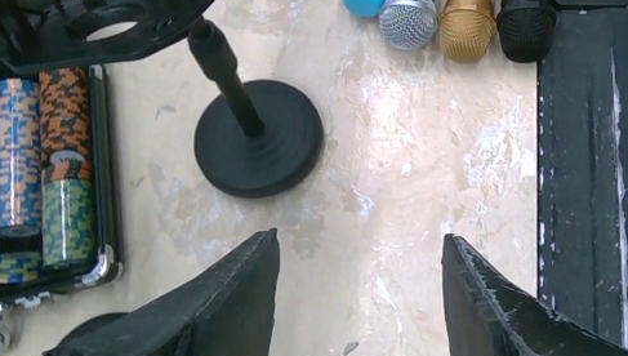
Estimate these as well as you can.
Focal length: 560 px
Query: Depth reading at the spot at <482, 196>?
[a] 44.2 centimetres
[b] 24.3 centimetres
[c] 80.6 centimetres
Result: a
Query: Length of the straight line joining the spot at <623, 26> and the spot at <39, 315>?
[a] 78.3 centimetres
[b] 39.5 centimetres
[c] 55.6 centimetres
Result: c
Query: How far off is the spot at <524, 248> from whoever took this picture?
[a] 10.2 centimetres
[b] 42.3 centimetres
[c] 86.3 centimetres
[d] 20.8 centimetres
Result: b
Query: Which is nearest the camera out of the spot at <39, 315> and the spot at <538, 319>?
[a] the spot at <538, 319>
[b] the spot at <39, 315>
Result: a
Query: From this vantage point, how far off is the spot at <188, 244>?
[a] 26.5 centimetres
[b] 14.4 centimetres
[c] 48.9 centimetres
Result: c
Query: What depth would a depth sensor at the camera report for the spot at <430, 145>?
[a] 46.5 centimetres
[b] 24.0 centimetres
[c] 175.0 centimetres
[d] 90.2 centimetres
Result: a
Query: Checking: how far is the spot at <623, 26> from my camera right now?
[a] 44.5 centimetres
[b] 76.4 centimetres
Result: a
